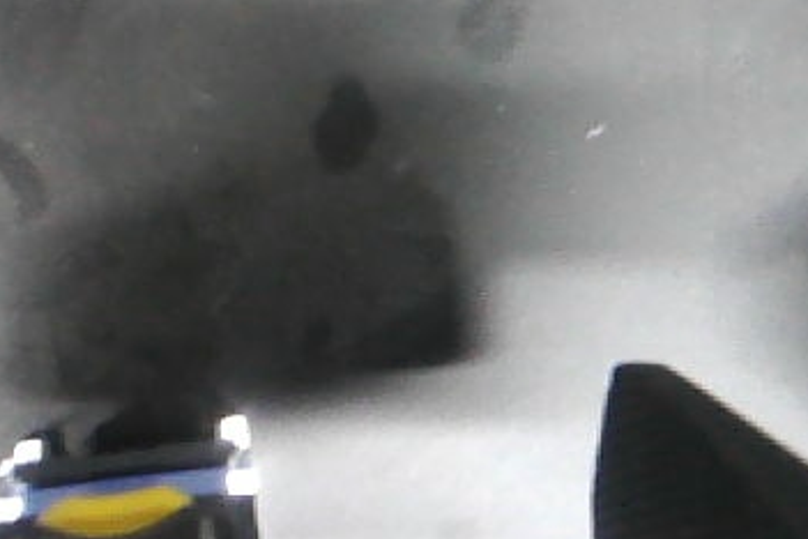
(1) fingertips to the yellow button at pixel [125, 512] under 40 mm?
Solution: yes
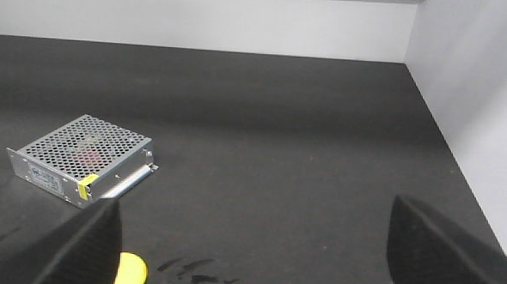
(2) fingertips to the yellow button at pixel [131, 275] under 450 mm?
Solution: yes
